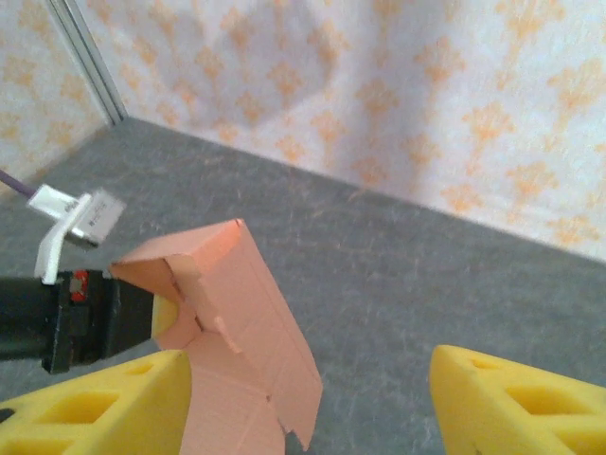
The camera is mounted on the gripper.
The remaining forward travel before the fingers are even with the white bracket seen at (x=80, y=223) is 17 centimeters.
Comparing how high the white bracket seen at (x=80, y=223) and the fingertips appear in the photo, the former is higher.
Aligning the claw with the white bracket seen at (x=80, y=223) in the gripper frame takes 16 centimeters left and 4 centimeters down.
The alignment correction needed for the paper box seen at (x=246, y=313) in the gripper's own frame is 4 centimeters left and 7 centimeters down.
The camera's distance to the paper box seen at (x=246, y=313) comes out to 22 centimeters.
